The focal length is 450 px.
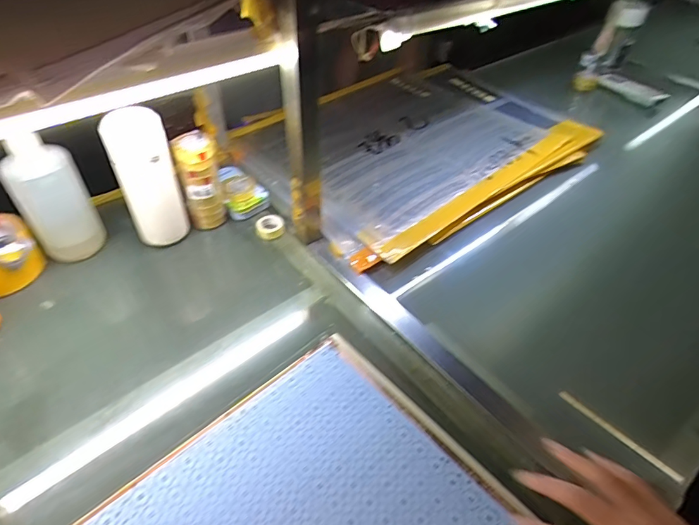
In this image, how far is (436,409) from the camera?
0.491m

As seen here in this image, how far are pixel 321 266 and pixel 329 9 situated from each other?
316mm

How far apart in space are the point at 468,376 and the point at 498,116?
62.6 cm

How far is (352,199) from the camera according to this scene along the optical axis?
0.702 m

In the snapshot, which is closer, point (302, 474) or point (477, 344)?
point (302, 474)

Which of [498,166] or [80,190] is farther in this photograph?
[498,166]

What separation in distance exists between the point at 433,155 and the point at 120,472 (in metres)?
0.622

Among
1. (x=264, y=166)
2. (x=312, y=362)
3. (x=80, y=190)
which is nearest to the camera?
(x=312, y=362)

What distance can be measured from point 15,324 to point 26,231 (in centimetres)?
11.7

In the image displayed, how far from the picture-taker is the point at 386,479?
1.410ft

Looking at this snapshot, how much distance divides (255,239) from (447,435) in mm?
379

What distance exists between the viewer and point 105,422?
0.460 meters

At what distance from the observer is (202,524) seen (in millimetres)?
397

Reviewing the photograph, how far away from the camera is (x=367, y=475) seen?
0.431m

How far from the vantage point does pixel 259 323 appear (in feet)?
1.819

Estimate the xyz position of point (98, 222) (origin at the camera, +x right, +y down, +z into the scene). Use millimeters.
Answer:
(-338, -53, 612)

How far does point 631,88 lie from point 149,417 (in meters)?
1.273

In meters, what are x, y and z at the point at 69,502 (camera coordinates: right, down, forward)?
(-0.251, 0.215, 0.406)

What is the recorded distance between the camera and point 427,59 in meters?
0.996

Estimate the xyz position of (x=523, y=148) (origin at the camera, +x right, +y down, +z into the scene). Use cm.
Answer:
(31.1, -20.3, 81.1)

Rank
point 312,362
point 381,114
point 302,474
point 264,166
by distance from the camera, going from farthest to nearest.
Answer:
point 381,114 → point 264,166 → point 312,362 → point 302,474

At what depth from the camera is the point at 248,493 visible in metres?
0.416

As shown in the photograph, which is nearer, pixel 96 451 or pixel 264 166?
pixel 96 451
